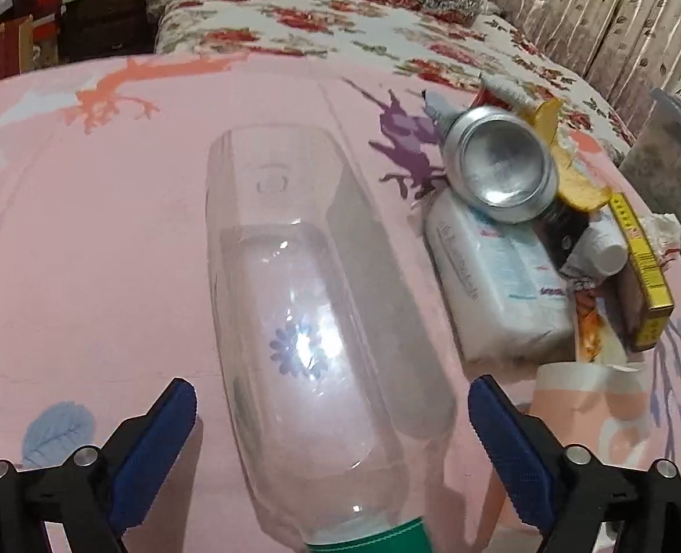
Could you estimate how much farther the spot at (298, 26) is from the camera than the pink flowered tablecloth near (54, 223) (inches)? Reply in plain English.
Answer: My estimate is 20.2 inches.
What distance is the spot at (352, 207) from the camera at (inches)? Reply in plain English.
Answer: Approximately 8.4 inches.
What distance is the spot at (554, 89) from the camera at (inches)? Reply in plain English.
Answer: Close to 35.3 inches.
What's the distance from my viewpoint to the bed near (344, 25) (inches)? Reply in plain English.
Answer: Somewhere near 29.2 inches.
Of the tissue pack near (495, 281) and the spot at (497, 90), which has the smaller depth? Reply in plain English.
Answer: The closer one is the tissue pack near (495, 281).
